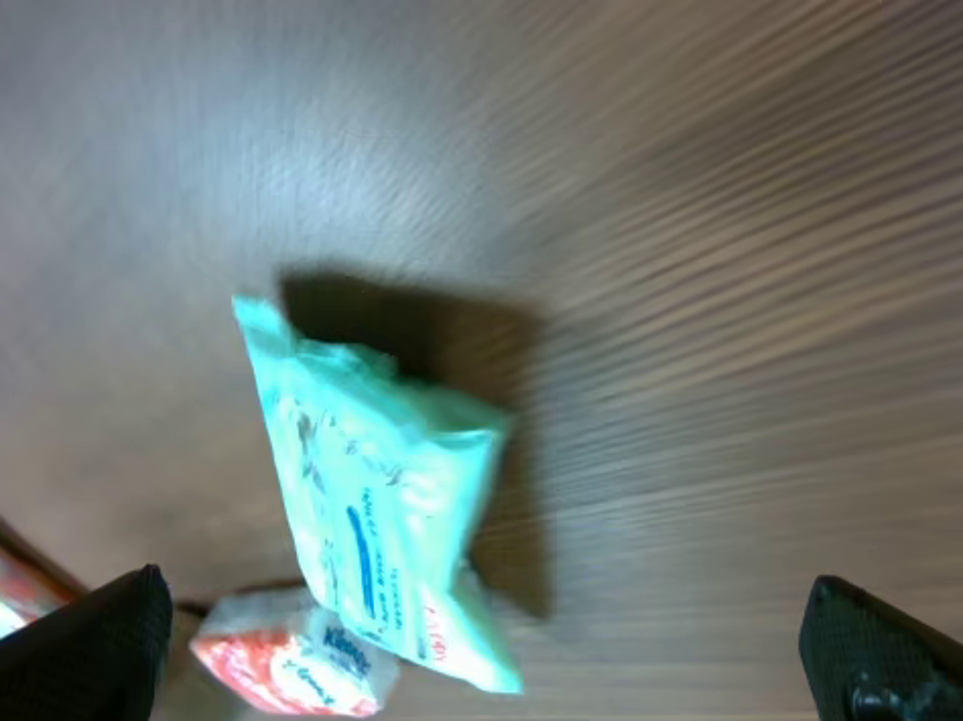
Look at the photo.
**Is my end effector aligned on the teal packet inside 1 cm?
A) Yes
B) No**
B

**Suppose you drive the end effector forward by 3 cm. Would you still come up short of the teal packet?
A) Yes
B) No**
A

